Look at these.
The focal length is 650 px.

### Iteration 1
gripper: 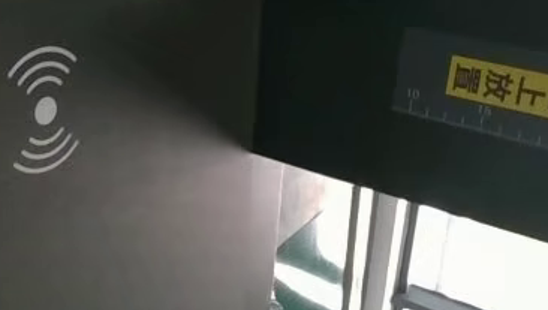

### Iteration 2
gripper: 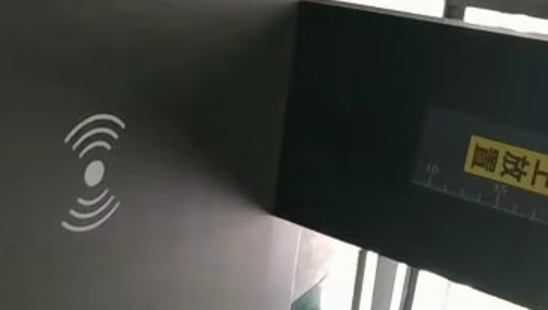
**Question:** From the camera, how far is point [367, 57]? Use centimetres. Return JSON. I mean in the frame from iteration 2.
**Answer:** {"answer_cm": 35.3}

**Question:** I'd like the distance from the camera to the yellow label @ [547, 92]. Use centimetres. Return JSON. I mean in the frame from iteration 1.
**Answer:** {"answer_cm": 28.8}

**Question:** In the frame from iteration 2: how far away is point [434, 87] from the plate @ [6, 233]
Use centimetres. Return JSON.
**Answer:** {"answer_cm": 21.6}

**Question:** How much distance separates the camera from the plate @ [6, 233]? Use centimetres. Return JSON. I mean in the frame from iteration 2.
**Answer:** {"answer_cm": 23.4}

